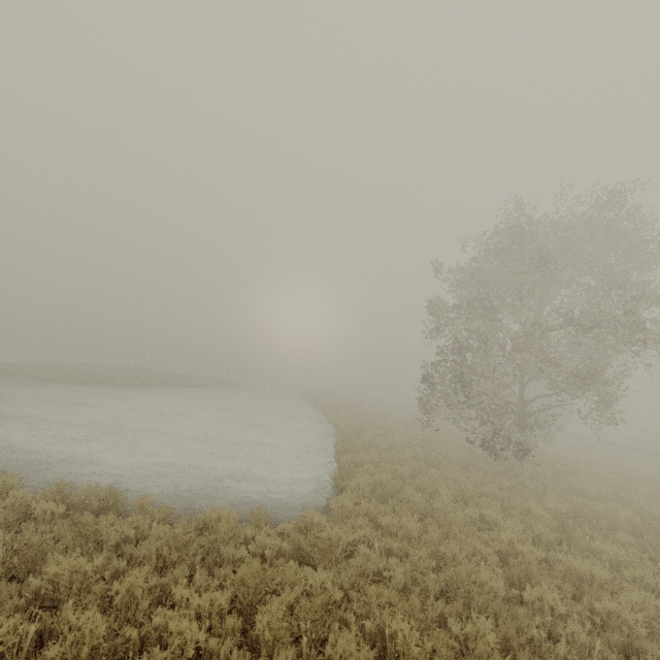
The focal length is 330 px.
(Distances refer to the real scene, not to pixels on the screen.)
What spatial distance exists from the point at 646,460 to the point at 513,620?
2913 cm

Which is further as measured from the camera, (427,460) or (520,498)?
(427,460)

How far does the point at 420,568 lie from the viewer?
20.1 ft

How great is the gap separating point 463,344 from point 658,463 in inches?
839

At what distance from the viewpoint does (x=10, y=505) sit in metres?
6.20

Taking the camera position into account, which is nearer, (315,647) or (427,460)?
(315,647)

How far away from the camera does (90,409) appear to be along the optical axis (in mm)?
18500

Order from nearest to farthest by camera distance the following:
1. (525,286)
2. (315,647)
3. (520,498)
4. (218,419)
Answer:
(315,647), (520,498), (525,286), (218,419)

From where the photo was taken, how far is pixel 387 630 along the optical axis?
450cm

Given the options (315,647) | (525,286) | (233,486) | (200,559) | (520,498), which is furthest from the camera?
(525,286)

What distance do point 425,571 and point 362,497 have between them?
3675 mm

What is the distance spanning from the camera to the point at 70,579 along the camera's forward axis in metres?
4.59

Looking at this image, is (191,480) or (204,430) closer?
(191,480)

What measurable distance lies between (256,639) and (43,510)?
5.05 metres

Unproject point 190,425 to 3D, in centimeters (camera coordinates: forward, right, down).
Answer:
(1856, -786, 537)

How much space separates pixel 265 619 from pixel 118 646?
1.74 metres

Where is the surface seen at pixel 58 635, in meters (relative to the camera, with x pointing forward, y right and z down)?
(4.07, -3.35, 3.77)

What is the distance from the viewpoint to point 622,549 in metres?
7.53

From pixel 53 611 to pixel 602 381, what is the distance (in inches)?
736

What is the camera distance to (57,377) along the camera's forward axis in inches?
1062

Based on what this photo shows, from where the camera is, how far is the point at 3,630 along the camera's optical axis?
3.54m

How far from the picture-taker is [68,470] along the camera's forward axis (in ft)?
31.1

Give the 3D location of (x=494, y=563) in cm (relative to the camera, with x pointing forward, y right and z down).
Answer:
(683, 340, 483)
